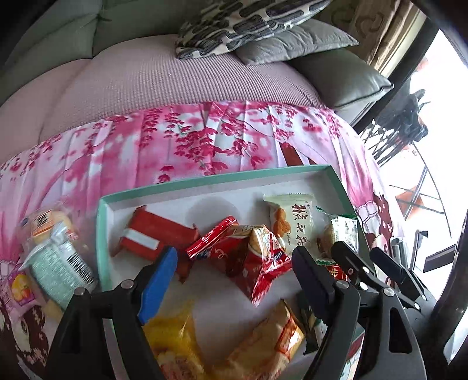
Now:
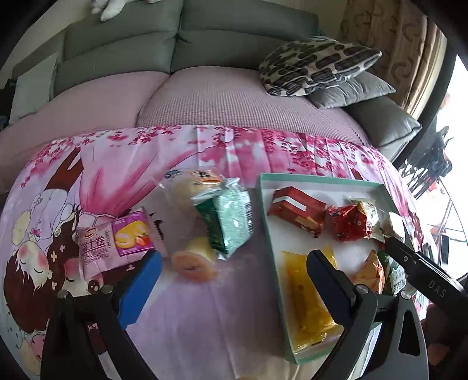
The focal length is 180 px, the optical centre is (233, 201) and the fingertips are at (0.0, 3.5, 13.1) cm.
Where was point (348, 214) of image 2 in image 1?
[229, 253]
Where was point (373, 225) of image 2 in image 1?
[300, 244]
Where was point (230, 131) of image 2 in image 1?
[107, 126]
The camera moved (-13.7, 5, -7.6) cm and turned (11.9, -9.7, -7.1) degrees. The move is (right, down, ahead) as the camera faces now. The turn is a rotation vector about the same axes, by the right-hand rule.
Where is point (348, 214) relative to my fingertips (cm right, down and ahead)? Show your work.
Match in image 1: (229, 253)
Lens distortion: too large to triangulate
Depth ≈ 20.0 cm
Right of the camera ≈ 15.1 cm
Down from the camera ≈ 1.7 cm
From the fingertips = (right, down, depth) − fingertips = (15.1, 1.7, 20.0) − (0.0, 3.5, 13.1) = (15.1, -1.8, 6.9) cm
Between the fingers? no
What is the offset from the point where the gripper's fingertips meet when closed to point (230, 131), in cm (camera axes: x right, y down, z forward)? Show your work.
Match in image 1: (107, 126)
Lens distortion: too large to triangulate
Depth ≈ 33.6 cm
Right of the camera ≈ -0.4 cm
Down from the camera ≈ -13.7 cm
From the fingertips = (right, down, depth) − fingertips = (-0.4, -13.7, 33.6) − (0.0, 3.5, 13.1) = (-0.4, -17.2, 20.5) cm
Between the fingers? no
